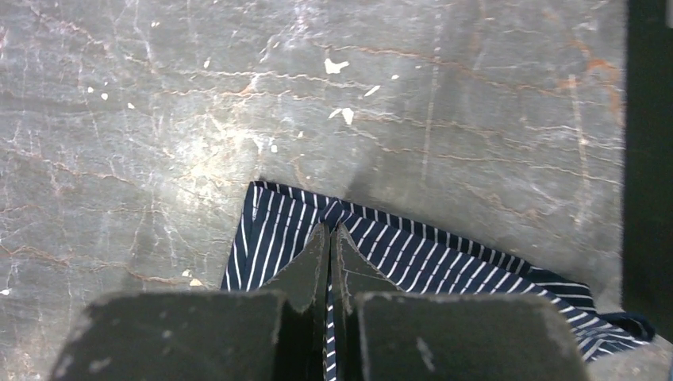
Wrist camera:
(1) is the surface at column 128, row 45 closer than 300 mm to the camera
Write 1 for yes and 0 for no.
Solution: 1
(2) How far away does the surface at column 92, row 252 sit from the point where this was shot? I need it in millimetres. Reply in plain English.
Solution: It's about 193 mm away.
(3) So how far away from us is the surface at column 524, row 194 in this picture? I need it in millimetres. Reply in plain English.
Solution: Estimated at 189 mm.
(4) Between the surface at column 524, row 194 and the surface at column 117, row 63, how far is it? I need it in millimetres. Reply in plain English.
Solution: Estimated: 224 mm.
